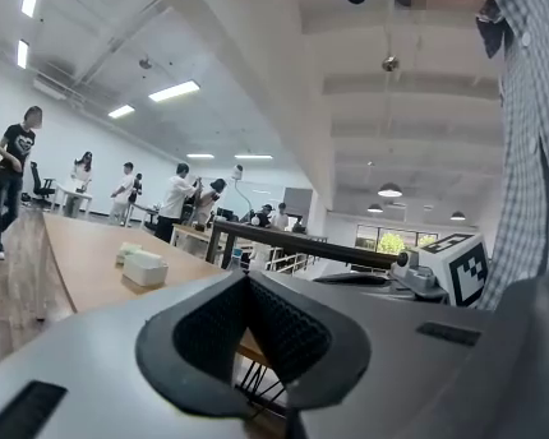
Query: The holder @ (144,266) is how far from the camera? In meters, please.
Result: About 0.60 m
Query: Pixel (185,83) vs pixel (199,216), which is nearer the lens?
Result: Pixel (185,83)
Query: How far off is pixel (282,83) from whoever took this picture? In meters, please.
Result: About 1.65 m
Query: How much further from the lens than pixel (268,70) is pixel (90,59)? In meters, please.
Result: About 0.63 m
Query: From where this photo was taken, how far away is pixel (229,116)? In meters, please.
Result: About 4.48 m
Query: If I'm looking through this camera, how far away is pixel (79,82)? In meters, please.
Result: About 2.57 m
